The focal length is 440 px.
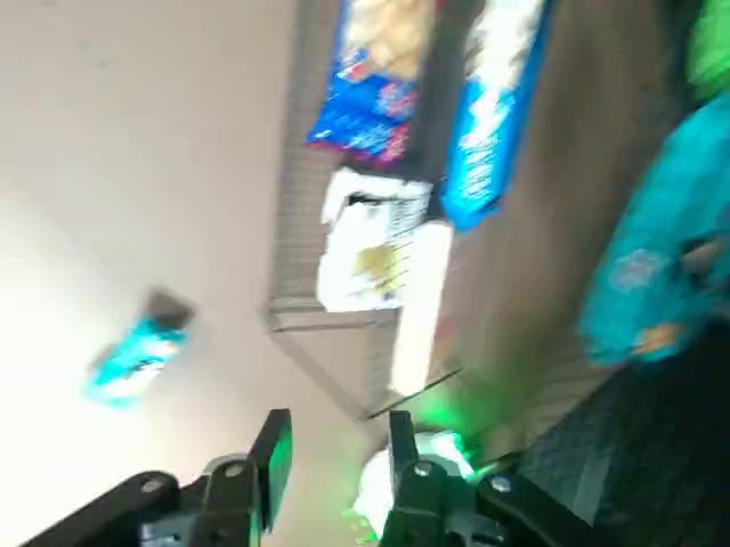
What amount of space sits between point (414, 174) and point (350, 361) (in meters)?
0.27

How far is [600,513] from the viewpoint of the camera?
726 mm

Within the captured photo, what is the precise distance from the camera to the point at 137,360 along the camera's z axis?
49.0 cm

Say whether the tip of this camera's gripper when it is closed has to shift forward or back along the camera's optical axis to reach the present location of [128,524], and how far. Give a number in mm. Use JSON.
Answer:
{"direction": "back", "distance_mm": 65}

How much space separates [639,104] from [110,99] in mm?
695

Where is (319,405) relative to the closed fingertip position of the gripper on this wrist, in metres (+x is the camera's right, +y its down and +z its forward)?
(-0.057, 0.129, 0.470)

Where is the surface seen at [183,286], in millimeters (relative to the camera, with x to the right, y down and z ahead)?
(-207, 13, 497)

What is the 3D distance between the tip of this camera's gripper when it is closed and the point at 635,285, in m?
0.17

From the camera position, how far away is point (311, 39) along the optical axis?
45.4 centimetres

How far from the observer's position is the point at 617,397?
83.6 centimetres

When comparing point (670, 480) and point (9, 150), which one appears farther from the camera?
point (670, 480)

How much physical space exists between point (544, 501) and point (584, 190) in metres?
0.67

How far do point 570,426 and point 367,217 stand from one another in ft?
2.13

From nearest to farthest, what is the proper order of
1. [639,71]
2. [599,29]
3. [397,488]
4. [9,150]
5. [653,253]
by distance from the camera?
[397,488] → [653,253] → [9,150] → [599,29] → [639,71]

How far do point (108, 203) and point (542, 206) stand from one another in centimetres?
55.8

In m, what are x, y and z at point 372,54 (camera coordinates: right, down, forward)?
(0.006, -0.219, 0.435)

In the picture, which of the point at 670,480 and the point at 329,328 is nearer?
the point at 329,328

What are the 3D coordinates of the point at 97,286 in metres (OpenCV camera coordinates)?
(-0.284, 0.012, 0.463)

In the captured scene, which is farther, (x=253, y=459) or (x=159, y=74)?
(x=159, y=74)

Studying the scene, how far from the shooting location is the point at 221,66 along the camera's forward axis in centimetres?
43.4

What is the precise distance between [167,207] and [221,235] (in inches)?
2.47

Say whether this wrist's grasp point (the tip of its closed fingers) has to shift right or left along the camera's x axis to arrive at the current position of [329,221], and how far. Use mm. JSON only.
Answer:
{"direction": "left", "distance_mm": 35}

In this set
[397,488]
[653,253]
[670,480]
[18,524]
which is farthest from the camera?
[670,480]

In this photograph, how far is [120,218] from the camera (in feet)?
1.47

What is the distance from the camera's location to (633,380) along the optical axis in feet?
2.76

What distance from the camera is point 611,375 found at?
872mm

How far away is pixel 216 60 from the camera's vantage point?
431mm
